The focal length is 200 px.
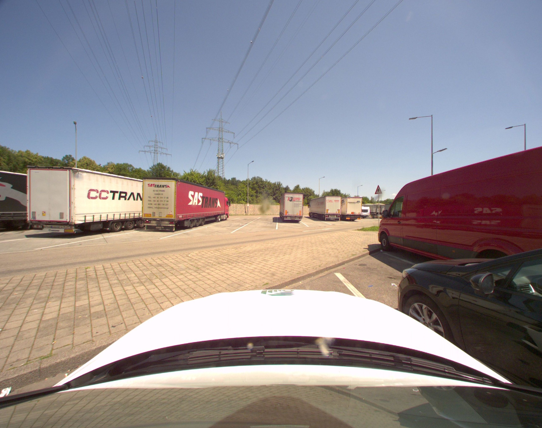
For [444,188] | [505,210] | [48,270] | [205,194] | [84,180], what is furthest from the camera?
[205,194]

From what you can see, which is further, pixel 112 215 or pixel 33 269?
pixel 112 215

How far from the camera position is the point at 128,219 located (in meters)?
15.7

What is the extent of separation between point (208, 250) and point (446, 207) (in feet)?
23.3

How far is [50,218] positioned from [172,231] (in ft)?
21.3

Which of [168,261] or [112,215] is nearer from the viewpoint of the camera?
[168,261]

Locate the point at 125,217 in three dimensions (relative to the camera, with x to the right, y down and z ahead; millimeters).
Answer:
(-11331, 311, 15444)

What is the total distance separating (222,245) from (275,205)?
46.7 m

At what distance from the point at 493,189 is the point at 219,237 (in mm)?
11864

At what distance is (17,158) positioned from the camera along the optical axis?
73.0m

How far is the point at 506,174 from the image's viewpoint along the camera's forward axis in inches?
140

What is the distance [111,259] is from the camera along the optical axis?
647cm

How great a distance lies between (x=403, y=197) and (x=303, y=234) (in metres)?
7.39

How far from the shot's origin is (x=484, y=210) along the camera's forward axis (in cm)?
389

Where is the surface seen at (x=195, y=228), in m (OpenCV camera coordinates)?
(-7.22, 1.39, 18.47)

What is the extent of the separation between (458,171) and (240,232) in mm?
13495

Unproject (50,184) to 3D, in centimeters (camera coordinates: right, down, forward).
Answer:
(-1258, -156, 1140)

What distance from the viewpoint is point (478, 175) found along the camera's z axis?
407 centimetres

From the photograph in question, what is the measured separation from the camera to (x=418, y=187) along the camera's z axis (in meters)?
6.06

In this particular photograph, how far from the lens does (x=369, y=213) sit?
145 ft

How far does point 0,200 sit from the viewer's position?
13084 mm

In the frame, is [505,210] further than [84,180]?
No

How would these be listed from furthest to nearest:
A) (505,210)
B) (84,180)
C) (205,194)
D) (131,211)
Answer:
(205,194) → (131,211) → (84,180) → (505,210)
